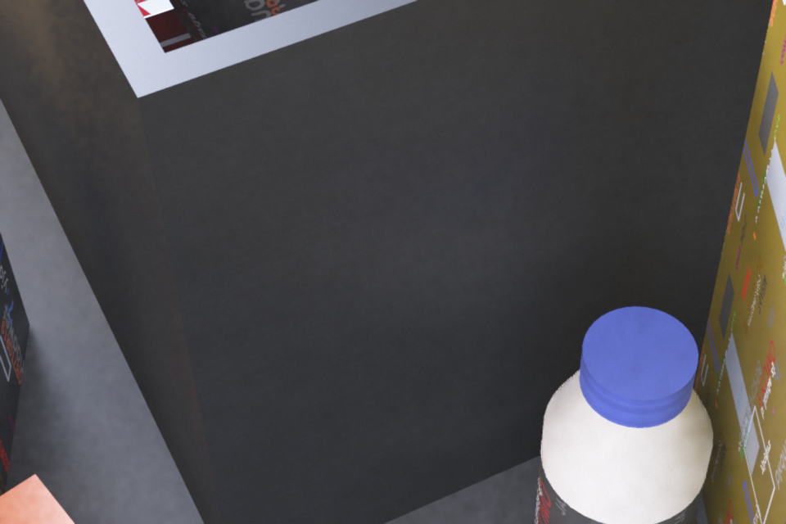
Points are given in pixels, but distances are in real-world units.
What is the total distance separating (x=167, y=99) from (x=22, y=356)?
0.24 metres

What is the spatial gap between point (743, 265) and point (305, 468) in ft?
0.48

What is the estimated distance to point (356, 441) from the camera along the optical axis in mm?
500

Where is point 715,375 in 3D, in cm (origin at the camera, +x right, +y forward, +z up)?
(9.2, 47.9, -3.2)

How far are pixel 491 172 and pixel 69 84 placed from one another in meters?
0.12

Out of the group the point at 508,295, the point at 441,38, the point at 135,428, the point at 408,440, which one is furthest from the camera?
the point at 135,428

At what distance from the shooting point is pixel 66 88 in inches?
18.29

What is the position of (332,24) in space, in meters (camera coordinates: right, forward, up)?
(-0.013, 0.372, 0.053)

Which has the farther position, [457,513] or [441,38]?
[457,513]

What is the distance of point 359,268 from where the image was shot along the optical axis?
439 mm

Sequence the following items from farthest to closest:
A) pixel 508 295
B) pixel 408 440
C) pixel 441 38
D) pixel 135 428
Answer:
1. pixel 135 428
2. pixel 408 440
3. pixel 508 295
4. pixel 441 38

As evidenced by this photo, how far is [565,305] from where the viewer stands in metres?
0.50

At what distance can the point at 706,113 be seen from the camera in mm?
460

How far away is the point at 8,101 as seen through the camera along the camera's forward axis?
0.64m

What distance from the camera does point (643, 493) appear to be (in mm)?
448

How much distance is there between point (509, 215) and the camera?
45.3cm

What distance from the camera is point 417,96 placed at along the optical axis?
400 millimetres

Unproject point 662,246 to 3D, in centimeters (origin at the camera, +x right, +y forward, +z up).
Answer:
(8.1, 50.0, 0.5)

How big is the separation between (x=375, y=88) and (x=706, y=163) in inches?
5.05

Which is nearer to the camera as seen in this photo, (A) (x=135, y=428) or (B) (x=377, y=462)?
(B) (x=377, y=462)

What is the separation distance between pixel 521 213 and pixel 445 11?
86mm

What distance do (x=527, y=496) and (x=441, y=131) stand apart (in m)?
0.18

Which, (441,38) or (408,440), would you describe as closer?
(441,38)
